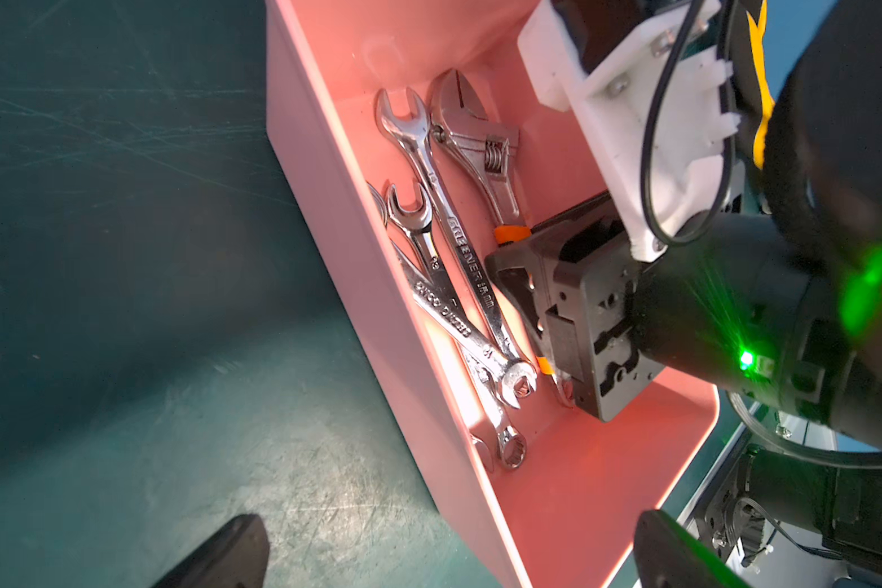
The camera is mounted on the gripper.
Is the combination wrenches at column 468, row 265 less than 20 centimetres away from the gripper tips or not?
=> Yep.
